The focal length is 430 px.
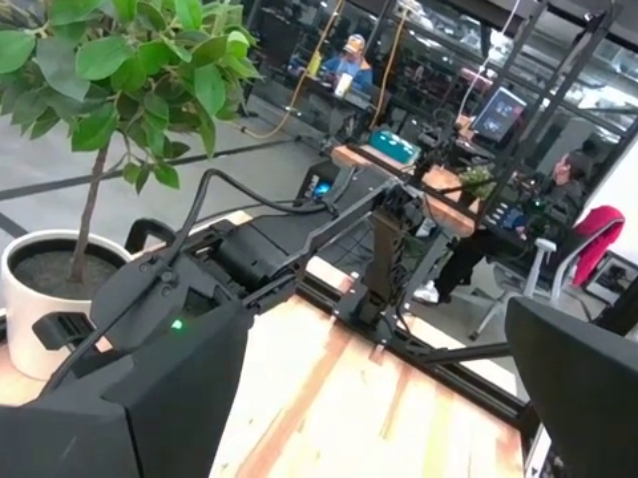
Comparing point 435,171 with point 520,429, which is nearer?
point 520,429

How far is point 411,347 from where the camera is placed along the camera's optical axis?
33.71 inches

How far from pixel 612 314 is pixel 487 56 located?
4078 mm

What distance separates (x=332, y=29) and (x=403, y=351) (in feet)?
13.851

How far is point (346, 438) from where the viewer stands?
0.617 metres

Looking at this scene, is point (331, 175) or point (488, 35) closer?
point (331, 175)

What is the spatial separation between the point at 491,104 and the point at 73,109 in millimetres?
3340

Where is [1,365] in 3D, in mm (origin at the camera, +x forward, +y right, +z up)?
(501, -362, -145)

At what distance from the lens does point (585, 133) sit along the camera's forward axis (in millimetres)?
4273

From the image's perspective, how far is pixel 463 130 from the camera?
3226mm

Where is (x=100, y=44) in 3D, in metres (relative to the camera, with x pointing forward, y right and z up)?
(0.304, -0.152, 0.135)

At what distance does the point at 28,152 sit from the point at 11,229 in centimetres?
82.4

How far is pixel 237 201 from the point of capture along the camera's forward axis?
3.189m

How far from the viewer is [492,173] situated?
2.415 metres

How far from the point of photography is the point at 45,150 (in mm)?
2685

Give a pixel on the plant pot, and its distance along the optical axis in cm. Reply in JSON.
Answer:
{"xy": [45, 299], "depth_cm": 43.3}

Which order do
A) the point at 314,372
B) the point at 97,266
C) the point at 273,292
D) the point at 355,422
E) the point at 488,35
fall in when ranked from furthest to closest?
the point at 488,35
the point at 314,372
the point at 355,422
the point at 97,266
the point at 273,292

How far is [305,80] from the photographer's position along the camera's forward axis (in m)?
4.544
